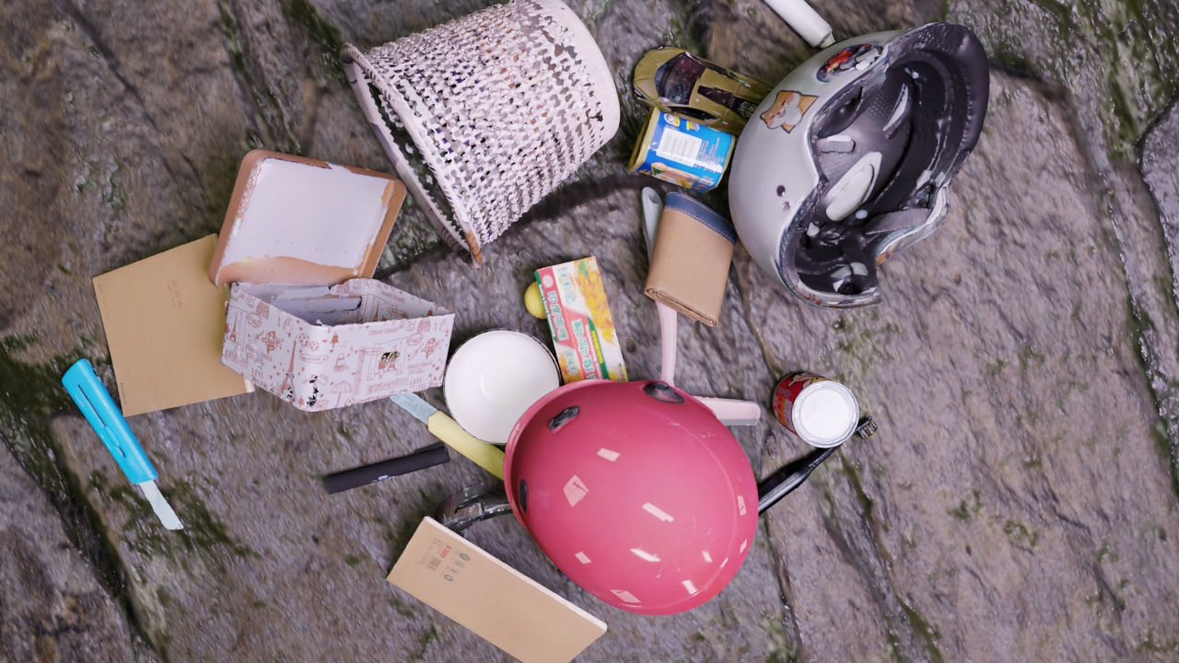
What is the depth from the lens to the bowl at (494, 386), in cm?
86.2
